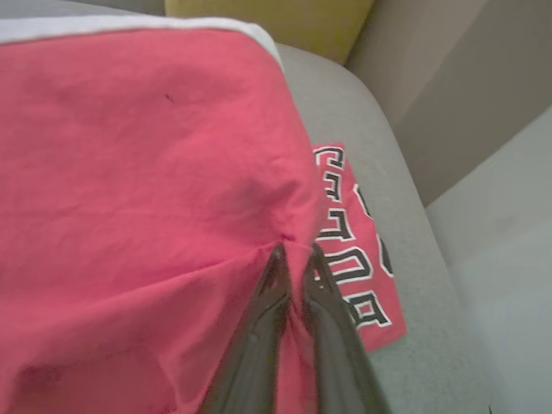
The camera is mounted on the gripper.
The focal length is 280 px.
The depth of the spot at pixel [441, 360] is 0.197 m.
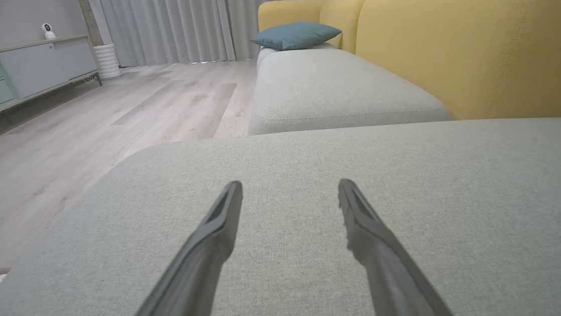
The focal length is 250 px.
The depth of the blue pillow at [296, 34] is 1.614 m.
